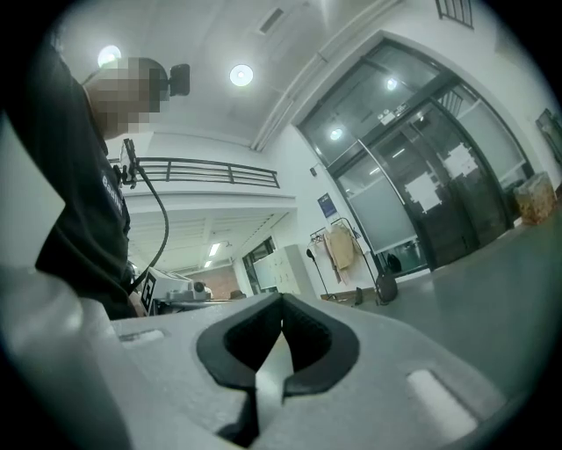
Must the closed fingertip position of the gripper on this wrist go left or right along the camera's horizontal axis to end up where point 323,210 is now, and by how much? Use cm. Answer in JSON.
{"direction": "right", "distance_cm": 89.0}

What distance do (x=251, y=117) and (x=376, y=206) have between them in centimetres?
374.3

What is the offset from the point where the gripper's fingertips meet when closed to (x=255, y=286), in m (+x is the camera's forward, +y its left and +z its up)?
(5.622, 1.146, -2.783)

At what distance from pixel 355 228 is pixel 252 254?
15.013ft

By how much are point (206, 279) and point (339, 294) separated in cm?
530.0

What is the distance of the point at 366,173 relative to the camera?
222.0 cm

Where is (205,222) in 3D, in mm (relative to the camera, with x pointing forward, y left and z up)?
(2655, 1648, 51)

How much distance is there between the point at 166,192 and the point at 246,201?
1.34m

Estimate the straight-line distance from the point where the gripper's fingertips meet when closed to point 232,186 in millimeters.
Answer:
2464

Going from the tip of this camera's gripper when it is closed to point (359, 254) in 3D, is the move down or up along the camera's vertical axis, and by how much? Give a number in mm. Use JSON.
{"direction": "down", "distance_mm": 471}

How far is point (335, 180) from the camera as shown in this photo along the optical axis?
2736mm

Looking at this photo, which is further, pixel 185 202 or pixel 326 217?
pixel 326 217

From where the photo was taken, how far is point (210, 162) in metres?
2.55

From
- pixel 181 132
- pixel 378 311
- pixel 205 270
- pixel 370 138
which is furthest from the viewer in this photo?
pixel 205 270

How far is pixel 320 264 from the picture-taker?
2.81 m

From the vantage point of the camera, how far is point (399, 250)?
1.89m

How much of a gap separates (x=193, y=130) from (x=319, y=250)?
425.3 cm

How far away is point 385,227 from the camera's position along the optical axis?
205.3 centimetres

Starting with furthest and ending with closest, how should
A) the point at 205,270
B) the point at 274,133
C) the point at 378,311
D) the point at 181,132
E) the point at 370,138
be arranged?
the point at 205,270 → the point at 274,133 → the point at 181,132 → the point at 370,138 → the point at 378,311

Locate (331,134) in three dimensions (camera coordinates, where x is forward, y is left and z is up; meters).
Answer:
(2.658, -1.178, 2.113)

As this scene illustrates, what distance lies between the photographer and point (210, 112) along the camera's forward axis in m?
2.40

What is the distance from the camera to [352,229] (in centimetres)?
208.6

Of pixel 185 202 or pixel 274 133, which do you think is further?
pixel 274 133

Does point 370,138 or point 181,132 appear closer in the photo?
point 370,138

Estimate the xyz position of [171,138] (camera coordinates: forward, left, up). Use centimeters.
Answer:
(228.4, 259.4, 205.8)

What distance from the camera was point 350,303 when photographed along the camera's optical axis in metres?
2.06

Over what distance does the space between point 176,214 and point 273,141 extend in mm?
3408
